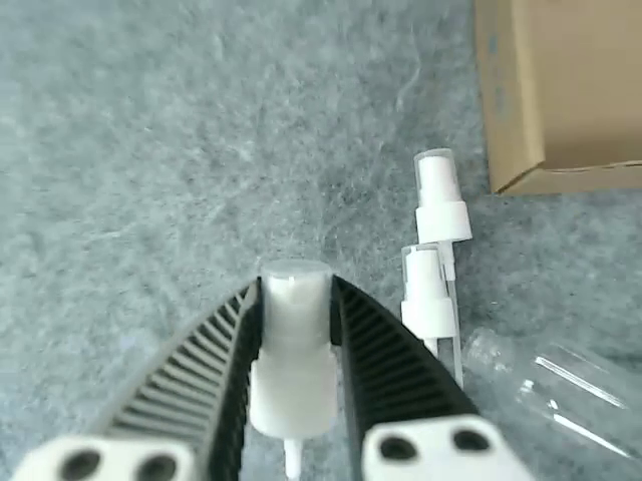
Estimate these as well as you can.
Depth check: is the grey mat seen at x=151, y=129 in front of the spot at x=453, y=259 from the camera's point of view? No.
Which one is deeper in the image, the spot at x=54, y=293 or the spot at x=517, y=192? The spot at x=54, y=293.
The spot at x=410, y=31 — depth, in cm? Approximately 25.7 centimeters.
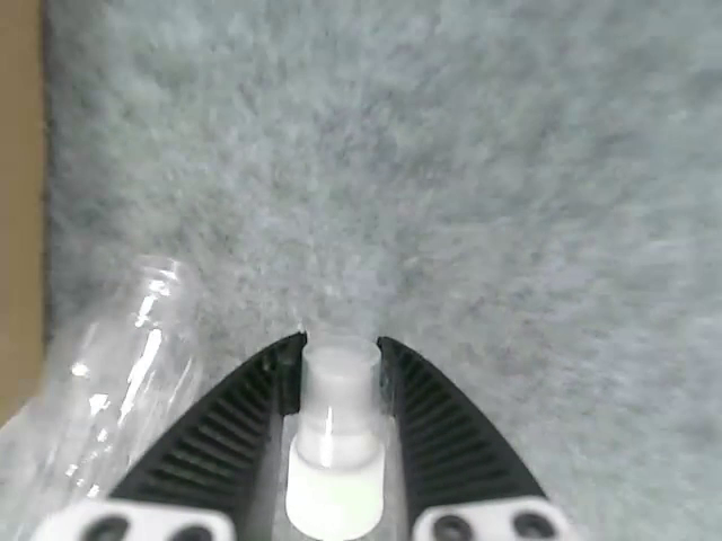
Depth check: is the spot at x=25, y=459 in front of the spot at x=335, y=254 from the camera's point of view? No.
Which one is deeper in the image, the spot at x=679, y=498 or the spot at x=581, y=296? The spot at x=679, y=498.
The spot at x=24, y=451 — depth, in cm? Approximately 19.0 centimeters.
